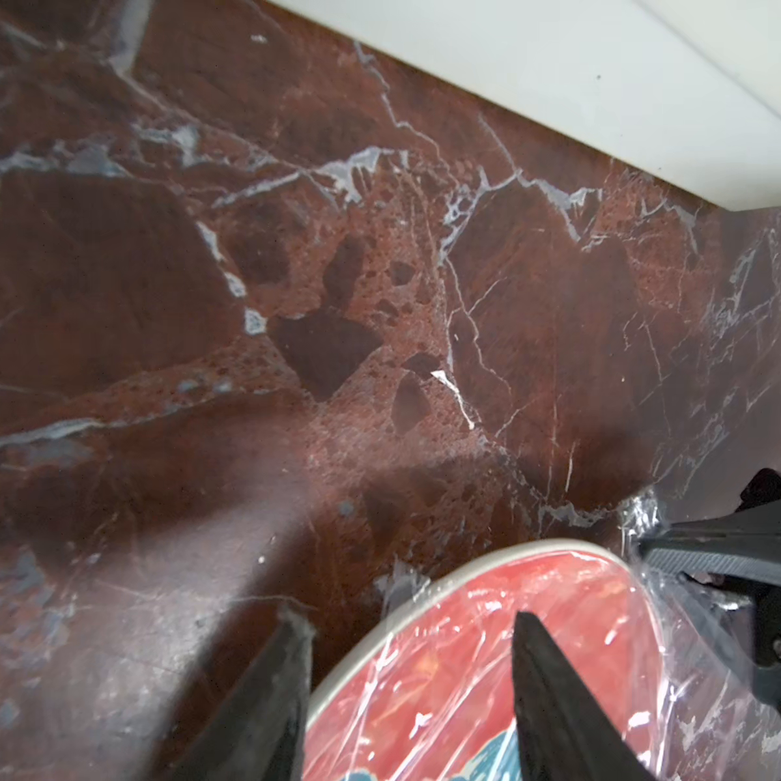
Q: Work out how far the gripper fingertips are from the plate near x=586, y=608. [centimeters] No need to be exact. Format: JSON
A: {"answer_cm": 11}
